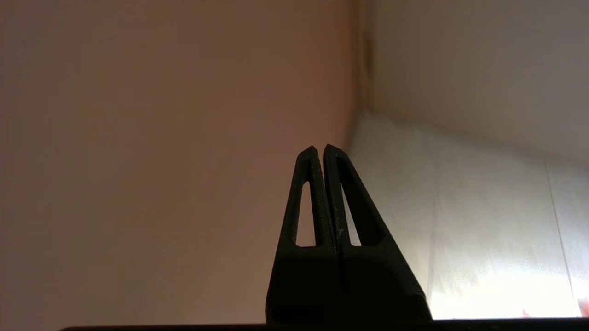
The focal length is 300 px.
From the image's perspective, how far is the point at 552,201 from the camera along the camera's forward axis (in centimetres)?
90.6

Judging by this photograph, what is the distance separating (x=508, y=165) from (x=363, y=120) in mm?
536

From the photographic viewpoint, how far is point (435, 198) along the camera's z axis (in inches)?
36.70

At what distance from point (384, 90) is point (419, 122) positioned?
0.18 meters

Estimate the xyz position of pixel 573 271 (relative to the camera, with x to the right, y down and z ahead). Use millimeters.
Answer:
(723, 264, 768)

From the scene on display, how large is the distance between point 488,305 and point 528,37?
0.68 meters

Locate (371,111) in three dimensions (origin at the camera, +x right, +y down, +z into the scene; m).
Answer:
(0.311, -0.233, 1.207)

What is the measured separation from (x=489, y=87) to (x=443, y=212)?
402mm

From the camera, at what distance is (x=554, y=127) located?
2.856 ft

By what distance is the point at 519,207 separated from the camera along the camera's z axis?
903 millimetres

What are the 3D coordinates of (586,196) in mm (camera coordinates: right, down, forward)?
(887, 85, 901)

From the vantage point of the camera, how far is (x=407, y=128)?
117.6 cm

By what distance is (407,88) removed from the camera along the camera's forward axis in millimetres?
1052

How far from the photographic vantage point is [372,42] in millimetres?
1001

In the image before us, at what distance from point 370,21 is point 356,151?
44.4 centimetres

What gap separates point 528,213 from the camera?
89.0cm

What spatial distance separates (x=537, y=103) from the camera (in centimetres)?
85.2

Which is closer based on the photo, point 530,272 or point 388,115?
point 530,272

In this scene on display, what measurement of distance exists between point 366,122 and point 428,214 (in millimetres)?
487

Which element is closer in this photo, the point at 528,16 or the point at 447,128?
the point at 528,16
